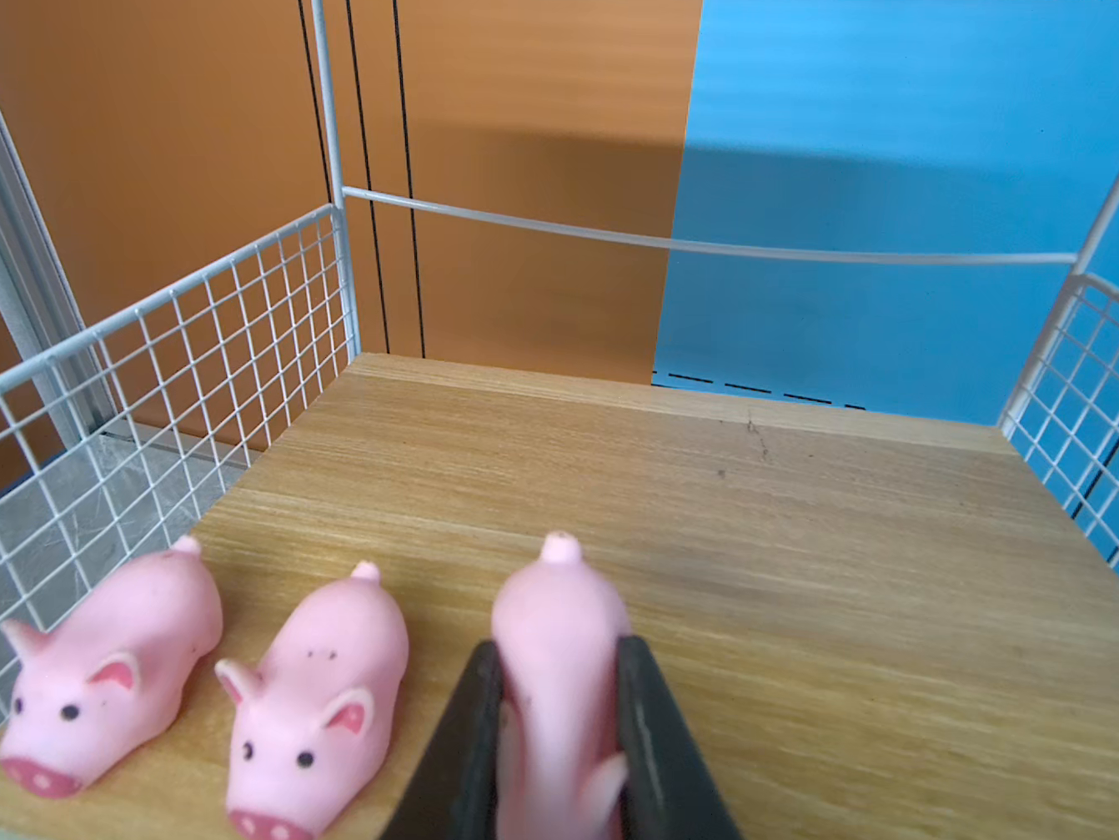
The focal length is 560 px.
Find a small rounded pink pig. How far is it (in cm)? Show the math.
Location: (313, 706)
Edges: (269, 647), (368, 782)
Apparent size = sqrt((368 - 269)^2 + (782 - 647)^2) = 167 px
True size ≈ 3.3 cm
Distance = focal length * true size / apparent size = 560 * 3.3 / 167 = 11.1 cm
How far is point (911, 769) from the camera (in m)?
0.127
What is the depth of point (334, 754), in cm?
10.8
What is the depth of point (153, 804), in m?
0.119
